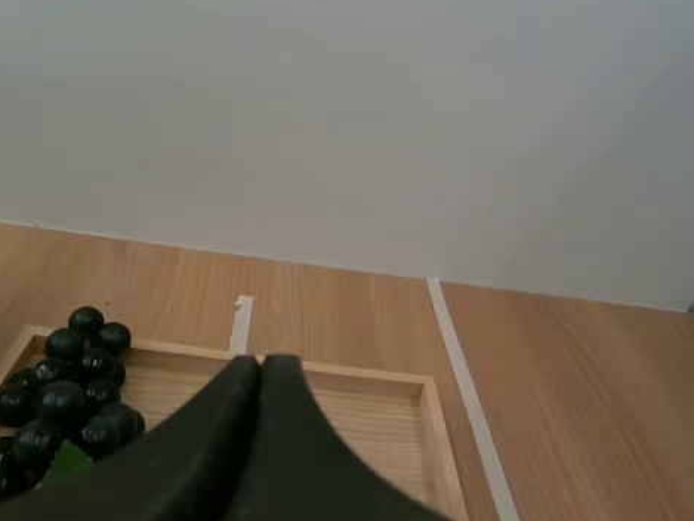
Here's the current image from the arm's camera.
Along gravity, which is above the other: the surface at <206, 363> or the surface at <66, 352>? surface at <66, 352>
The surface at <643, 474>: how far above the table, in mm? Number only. 0
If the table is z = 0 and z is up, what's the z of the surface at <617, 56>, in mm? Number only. 221
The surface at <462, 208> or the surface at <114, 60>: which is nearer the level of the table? surface at <462, 208>
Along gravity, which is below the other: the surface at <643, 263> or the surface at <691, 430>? surface at <691, 430>
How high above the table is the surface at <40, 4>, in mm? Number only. 187
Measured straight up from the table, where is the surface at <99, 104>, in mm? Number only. 119
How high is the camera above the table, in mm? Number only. 280
